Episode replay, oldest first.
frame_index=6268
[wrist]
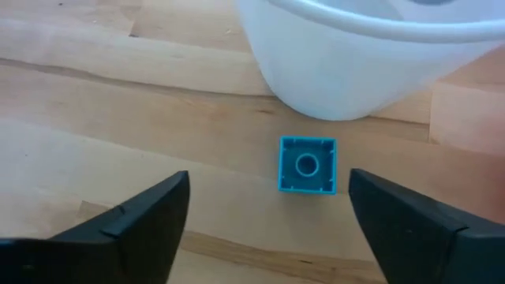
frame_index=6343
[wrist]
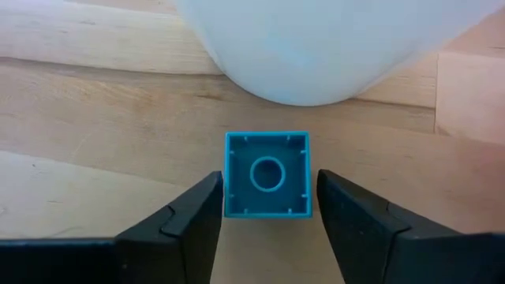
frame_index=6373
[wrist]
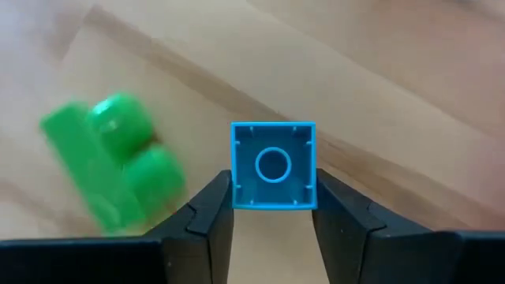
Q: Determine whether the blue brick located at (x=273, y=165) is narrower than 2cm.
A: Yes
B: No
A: B
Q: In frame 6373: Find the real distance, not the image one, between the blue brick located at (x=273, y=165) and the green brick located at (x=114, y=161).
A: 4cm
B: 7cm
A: B
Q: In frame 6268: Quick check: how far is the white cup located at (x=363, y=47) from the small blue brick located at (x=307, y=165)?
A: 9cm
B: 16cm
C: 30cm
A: A
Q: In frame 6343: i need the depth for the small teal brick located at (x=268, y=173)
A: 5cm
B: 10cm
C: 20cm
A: B
